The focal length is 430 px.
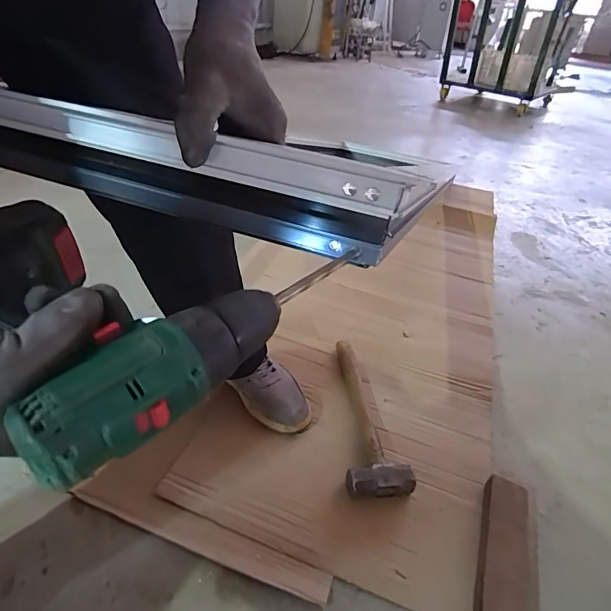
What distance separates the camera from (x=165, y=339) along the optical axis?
21.9 cm

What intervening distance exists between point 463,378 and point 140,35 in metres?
0.830

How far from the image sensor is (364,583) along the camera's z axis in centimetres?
58.3

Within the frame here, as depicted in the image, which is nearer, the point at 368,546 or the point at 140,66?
the point at 140,66

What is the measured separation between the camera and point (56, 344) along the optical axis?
212 millimetres

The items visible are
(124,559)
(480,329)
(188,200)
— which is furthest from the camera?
(480,329)

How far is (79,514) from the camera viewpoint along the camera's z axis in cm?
63.3

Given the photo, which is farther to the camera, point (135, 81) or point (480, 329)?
point (480, 329)

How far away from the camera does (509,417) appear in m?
0.863

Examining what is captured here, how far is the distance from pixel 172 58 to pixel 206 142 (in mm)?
179

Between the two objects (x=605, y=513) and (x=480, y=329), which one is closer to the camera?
(x=605, y=513)

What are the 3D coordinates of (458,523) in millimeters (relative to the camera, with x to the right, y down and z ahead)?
(235, 334, 659)

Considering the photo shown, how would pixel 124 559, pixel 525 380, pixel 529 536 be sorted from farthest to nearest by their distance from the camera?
pixel 525 380 → pixel 529 536 → pixel 124 559

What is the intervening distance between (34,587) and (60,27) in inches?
25.06

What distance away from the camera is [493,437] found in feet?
2.647

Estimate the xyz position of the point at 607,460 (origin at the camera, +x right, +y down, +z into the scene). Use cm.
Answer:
(56.3, 28.8, 80.1)

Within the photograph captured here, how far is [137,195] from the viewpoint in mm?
403

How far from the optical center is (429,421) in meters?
0.827

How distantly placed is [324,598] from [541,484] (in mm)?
421

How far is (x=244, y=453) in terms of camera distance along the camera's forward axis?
0.722 meters

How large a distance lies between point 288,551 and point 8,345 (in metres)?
0.534

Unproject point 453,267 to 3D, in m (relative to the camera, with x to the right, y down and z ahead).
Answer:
(0.458, -0.117, 1.332)

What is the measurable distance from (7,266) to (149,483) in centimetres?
48.7
